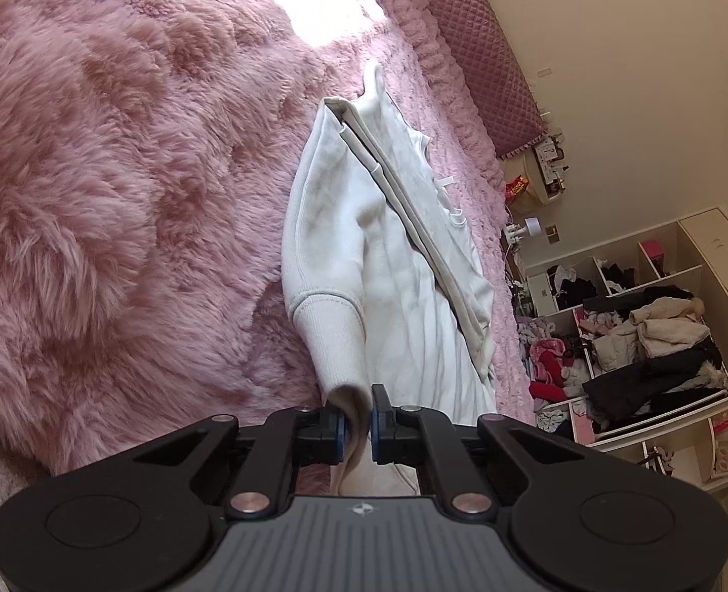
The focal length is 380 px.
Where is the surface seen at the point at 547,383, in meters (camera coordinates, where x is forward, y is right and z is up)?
(2.323, 1.247, -0.587)

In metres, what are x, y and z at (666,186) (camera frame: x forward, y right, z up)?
(2.207, 2.414, 0.883)

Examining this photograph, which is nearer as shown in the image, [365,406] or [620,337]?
[365,406]

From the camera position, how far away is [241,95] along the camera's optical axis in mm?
197

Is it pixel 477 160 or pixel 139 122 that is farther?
pixel 477 160

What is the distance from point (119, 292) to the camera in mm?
120

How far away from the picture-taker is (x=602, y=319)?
7.971 feet

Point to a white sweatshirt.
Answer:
(390,279)

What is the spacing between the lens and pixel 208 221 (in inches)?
6.87

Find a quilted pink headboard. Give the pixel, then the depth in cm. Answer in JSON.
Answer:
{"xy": [486, 66], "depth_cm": 175.0}

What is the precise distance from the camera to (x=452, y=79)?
5.196 ft

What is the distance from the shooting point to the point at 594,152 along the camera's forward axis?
7.220 ft

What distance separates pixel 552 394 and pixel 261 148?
2487 mm

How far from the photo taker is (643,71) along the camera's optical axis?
1.666m

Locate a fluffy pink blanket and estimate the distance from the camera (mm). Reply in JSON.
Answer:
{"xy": [107, 193], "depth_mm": 115}

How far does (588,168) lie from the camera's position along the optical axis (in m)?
2.299

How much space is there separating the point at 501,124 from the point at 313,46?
2.002 m

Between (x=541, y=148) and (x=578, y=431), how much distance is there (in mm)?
1797

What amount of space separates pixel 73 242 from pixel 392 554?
0.133 metres

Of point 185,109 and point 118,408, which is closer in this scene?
point 118,408
